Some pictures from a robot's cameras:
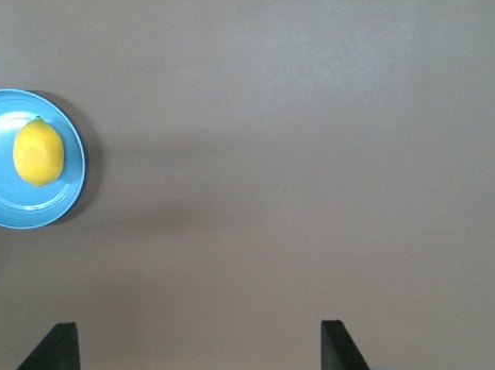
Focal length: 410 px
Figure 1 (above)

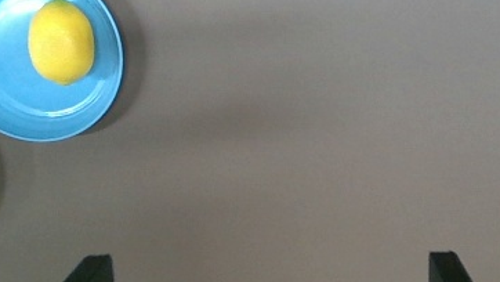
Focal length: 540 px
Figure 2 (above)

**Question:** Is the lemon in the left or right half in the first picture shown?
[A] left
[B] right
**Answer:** [A] left

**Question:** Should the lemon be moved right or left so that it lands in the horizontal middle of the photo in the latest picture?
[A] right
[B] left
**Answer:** [A] right

